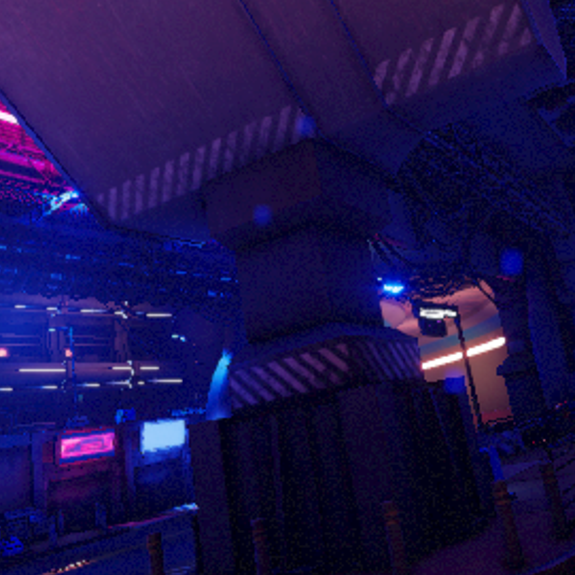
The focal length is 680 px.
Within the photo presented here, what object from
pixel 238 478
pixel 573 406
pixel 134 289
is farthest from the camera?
pixel 134 289

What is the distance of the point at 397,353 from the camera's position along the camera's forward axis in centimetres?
1333

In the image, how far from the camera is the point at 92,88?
44.4 feet

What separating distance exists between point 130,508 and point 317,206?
29.1 m

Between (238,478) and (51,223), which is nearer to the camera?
(238,478)

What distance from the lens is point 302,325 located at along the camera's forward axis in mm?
12940

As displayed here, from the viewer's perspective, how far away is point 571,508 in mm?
12081

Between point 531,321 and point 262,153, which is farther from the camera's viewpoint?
point 531,321

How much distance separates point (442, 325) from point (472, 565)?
24.1 metres

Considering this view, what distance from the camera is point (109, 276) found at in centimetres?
3346

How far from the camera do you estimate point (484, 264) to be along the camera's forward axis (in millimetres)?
32170

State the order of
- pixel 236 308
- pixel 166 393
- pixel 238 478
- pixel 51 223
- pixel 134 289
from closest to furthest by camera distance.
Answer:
1. pixel 238 478
2. pixel 51 223
3. pixel 134 289
4. pixel 236 308
5. pixel 166 393

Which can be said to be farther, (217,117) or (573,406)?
(573,406)

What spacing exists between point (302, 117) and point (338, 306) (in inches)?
142

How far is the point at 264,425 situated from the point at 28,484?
25.1 metres

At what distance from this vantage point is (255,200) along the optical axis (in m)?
13.3

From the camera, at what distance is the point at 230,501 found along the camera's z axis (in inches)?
490

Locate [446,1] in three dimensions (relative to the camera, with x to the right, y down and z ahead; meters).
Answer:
(2.57, -4.60, 10.32)

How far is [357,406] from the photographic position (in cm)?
1104

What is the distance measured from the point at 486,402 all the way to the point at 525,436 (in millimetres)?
47551

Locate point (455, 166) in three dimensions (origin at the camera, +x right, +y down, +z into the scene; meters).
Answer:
(5.87, -4.23, 22.70)

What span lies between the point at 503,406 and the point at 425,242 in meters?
49.7

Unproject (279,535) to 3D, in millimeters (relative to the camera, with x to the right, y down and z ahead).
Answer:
(-55, 3942, 11365)
